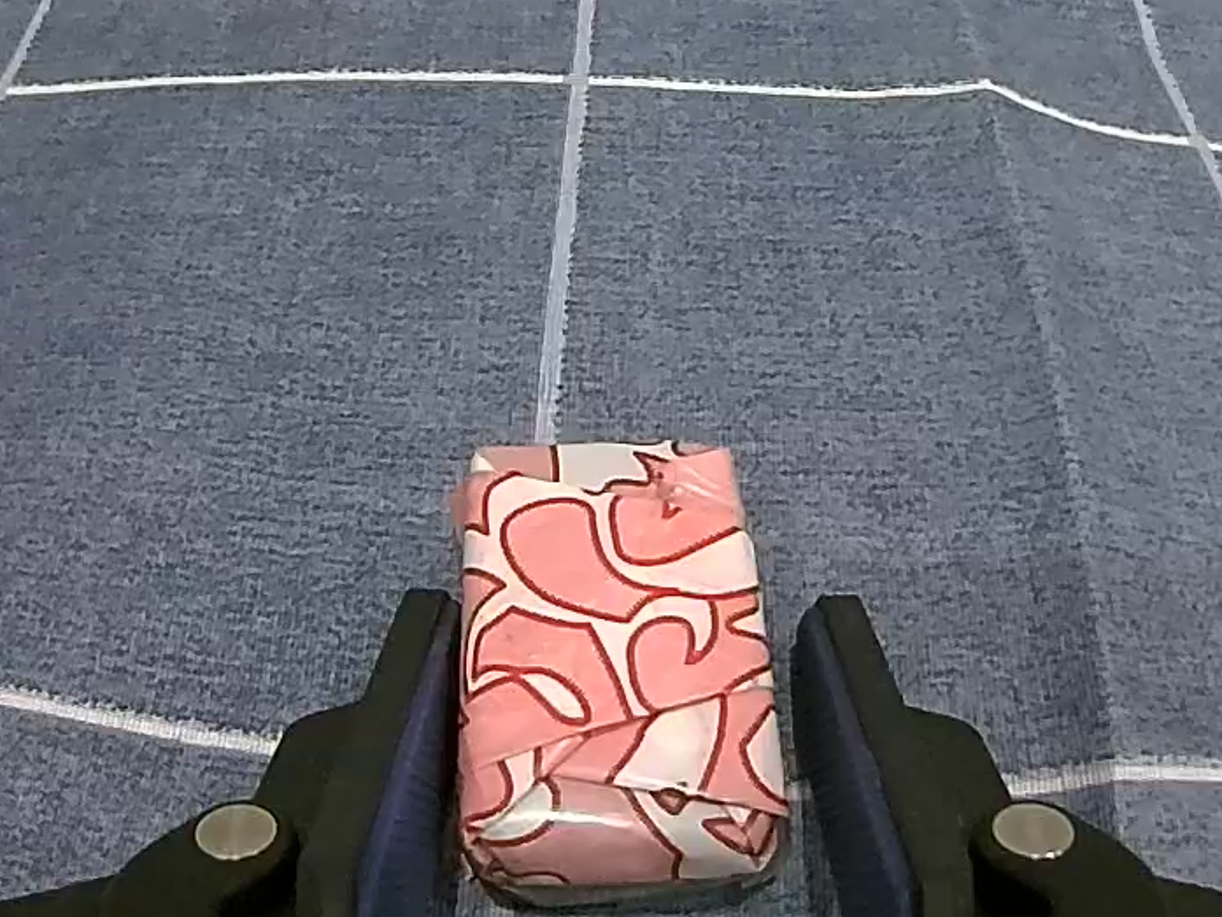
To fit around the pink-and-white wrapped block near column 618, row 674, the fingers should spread 31 millimeters.
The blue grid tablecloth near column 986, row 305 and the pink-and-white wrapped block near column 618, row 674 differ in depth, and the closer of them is the pink-and-white wrapped block.
